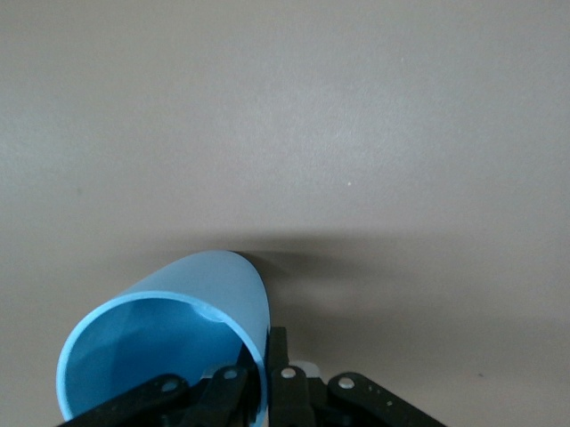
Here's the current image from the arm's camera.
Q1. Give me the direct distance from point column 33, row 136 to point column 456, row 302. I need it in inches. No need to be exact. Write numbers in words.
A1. Twelve inches.

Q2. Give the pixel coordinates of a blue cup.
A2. column 170, row 343

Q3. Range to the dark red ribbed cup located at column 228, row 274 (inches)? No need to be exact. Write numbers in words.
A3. Not in frame.

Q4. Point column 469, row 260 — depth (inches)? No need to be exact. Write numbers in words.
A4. Nine inches.

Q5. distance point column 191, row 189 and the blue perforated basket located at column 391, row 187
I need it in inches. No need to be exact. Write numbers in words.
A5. No blue perforated basket in this image.

